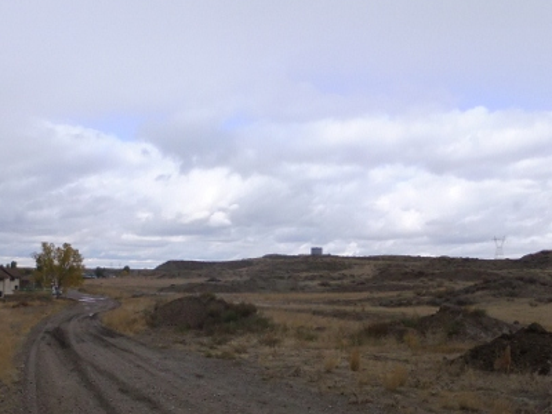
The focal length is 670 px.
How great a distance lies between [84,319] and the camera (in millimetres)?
48698

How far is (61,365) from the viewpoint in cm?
2176

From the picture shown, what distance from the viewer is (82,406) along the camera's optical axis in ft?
45.1

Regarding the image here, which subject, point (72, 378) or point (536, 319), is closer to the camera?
point (72, 378)

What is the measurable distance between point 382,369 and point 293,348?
274 inches

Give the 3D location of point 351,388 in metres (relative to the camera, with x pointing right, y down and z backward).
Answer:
(1.77, 4.30, -15.87)

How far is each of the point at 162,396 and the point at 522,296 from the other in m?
50.0

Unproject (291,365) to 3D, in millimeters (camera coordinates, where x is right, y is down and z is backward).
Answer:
(485, 4880, -20590)

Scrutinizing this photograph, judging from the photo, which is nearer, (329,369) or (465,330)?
(329,369)

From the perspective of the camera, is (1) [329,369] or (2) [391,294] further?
(2) [391,294]

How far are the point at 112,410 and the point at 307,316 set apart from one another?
2918cm

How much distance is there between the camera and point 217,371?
19715mm

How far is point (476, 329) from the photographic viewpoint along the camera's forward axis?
2809 cm

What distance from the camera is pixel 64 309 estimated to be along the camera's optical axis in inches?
2595

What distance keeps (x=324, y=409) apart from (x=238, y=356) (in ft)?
33.8

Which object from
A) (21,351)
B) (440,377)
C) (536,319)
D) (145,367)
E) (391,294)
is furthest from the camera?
(391,294)

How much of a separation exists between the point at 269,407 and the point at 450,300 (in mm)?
46066

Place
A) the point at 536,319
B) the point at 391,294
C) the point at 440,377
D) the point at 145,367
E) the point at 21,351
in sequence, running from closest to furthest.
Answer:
the point at 440,377, the point at 145,367, the point at 21,351, the point at 536,319, the point at 391,294

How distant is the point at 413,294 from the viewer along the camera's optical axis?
7066 centimetres

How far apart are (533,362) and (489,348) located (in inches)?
58.4

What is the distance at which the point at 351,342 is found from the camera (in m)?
26.4

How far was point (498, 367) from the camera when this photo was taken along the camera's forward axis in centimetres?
1768

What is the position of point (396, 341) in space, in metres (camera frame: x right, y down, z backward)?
(4.74, 5.32, -26.63)
